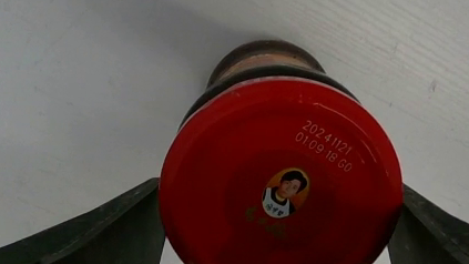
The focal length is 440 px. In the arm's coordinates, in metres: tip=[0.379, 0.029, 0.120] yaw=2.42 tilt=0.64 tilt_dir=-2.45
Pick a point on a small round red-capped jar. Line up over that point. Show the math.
Small round red-capped jar: pixel (282, 175)
Going straight down, the gripper lands at: (274, 189)
Gap right in the image ≈ 0.000 m
Gap up in the image ≈ 0.016 m
Image right, in the arm's axes = (cos(yaw), sin(yaw)) = (cos(2.42), sin(2.42)) = (-0.751, 0.661)
Image up, in the arm's axes = (-sin(yaw), cos(yaw)) = (-0.661, -0.751)
Move = gap right × image right + gap up × image up = 0.000 × (-0.751, 0.661) + 0.016 × (-0.661, -0.751) = (-0.011, -0.012) m
New position = tip + move = (0.379, 0.029) + (-0.011, -0.012) = (0.368, 0.017) m
Distance to move = √((-0.011)² + (-0.012)²) = 0.016 m
Already lined up (within 0.02 m)? 0.016 < 0.02, so yes
